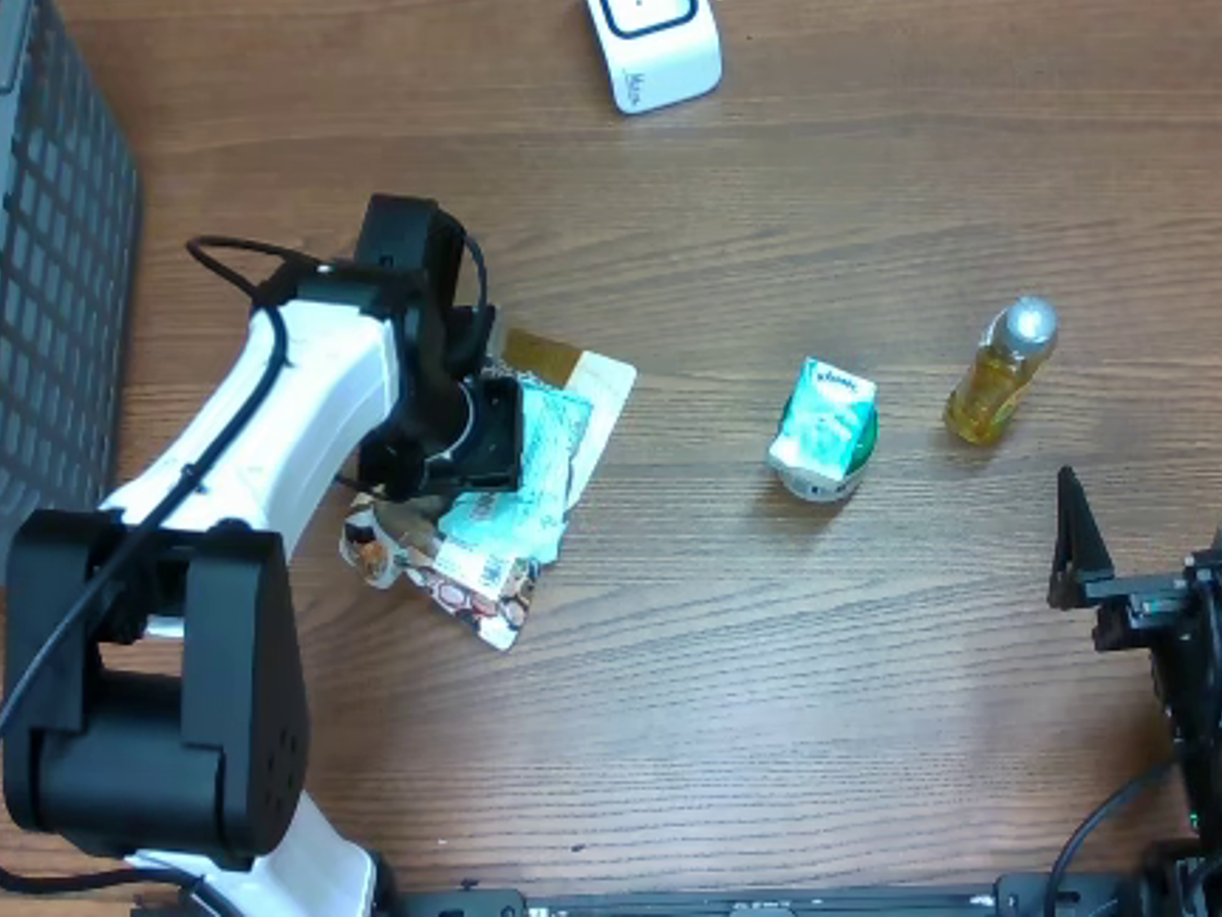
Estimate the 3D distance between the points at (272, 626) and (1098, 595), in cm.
44.0
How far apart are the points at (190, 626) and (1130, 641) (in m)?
0.50
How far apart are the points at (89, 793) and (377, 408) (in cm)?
22.1
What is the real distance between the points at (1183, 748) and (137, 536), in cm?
52.2
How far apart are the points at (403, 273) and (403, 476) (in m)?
0.19
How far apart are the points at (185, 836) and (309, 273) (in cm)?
28.4
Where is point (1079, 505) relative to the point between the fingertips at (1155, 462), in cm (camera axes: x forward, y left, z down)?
-2.4, 5.2, 2.3
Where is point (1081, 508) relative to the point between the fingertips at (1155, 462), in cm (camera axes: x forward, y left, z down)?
-2.6, 5.0, 2.4
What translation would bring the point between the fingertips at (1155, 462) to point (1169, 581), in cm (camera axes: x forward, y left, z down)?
-6.2, 1.4, 6.1
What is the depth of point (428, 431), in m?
0.75
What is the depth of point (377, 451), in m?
0.81
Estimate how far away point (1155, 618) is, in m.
0.68
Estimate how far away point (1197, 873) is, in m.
0.65
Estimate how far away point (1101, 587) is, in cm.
69.0
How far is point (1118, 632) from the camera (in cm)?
69.5
